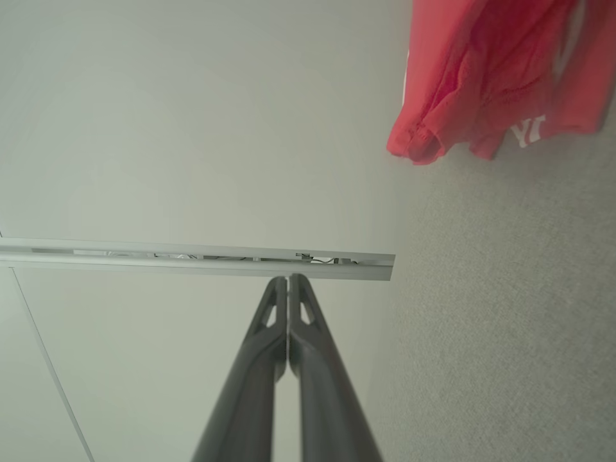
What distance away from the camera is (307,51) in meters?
0.627

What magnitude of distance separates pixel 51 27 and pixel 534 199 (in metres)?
0.836

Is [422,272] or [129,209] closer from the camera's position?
[422,272]

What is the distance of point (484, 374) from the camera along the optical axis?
220 millimetres

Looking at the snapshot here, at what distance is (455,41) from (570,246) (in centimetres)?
11.8

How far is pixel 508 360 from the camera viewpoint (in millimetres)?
198

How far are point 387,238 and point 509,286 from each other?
0.562 m

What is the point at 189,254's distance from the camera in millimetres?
772

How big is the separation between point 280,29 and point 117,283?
703 mm

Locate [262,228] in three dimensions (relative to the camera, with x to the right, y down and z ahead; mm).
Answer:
(-109, -7, 751)

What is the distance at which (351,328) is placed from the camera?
33.23 inches

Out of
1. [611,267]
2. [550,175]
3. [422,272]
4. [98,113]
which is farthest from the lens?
[98,113]

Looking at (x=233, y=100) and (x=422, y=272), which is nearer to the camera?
(x=422, y=272)

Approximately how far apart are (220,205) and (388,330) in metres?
0.472

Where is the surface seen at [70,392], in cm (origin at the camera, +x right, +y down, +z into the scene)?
(-74.5, 50.6, 89.0)

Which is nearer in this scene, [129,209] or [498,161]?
[498,161]

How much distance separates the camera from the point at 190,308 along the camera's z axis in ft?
2.660

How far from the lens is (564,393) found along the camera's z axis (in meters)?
0.157

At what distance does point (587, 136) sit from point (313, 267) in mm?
648

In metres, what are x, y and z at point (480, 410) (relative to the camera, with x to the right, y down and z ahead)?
(0.122, 0.127, 0.219)

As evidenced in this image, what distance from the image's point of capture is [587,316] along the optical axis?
5.90 inches

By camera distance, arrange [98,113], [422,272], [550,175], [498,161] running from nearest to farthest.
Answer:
[550,175] → [498,161] → [422,272] → [98,113]

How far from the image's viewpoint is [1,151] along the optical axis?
2.189ft
